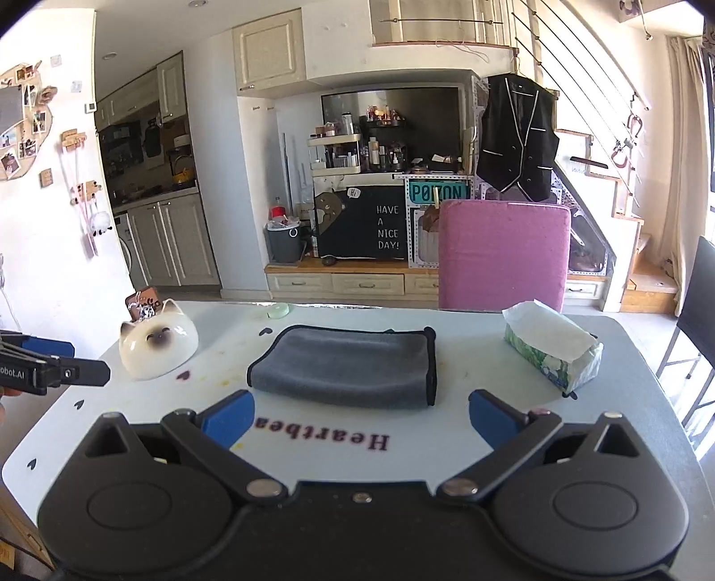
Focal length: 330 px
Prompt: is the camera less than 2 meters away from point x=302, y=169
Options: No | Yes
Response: No

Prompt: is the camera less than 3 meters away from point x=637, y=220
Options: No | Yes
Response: Yes

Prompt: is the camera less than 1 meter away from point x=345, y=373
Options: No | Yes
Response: Yes

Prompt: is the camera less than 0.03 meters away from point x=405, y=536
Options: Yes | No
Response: No

